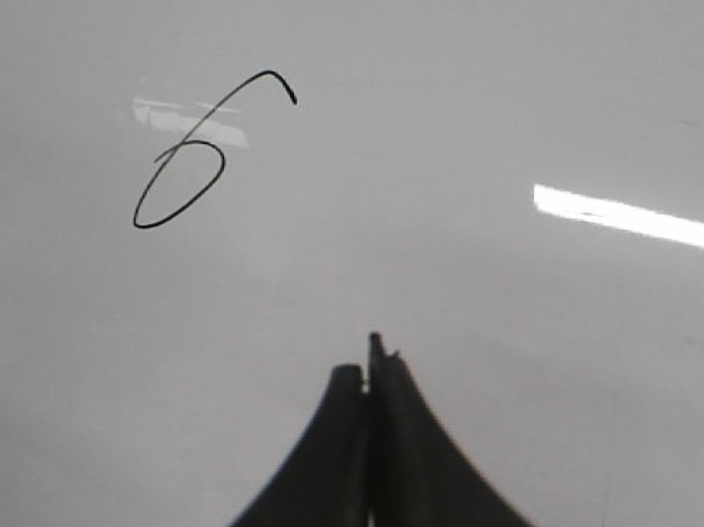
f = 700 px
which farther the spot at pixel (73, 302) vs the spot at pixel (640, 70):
The spot at pixel (73, 302)
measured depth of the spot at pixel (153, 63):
40.7 cm
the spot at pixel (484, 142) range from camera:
35.0 cm
